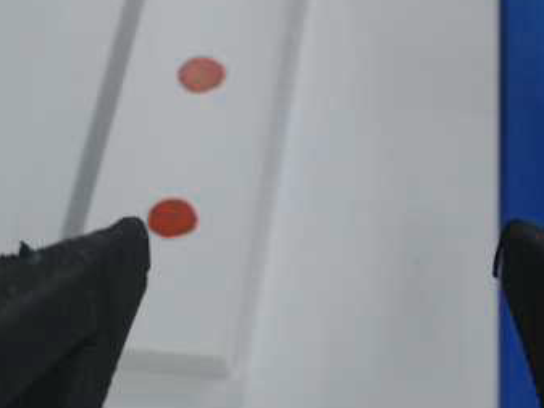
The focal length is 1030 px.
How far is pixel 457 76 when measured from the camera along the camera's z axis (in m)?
0.403

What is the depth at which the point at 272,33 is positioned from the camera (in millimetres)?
393

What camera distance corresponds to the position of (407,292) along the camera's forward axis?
13.94 inches

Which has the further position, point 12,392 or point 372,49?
point 372,49

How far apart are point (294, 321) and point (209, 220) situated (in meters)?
0.045

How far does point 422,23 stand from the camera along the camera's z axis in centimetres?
41.8

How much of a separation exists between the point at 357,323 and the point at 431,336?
1.00 inches

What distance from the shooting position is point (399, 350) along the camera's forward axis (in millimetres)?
343

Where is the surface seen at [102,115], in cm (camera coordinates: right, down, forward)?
(-6.6, -3.4, 40.1)

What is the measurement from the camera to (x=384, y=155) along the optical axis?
384 millimetres

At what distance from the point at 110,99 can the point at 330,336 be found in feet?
0.435

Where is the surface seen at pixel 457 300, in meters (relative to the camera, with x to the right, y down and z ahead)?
(0.064, 0.033, 0.352)

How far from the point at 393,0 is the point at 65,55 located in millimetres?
136

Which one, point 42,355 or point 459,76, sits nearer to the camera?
point 42,355

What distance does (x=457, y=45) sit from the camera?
411 mm

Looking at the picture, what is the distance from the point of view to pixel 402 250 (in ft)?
1.191

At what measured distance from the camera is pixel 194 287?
33.5 centimetres

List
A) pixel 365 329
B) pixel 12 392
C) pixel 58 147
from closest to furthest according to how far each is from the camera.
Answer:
pixel 12 392, pixel 365 329, pixel 58 147

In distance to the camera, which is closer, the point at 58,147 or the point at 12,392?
the point at 12,392

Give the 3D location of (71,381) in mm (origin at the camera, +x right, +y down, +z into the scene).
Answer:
(-27, 24, 141)

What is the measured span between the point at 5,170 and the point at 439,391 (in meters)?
0.180

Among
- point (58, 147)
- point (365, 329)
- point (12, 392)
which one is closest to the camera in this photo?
point (12, 392)

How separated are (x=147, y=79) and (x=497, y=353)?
161 millimetres
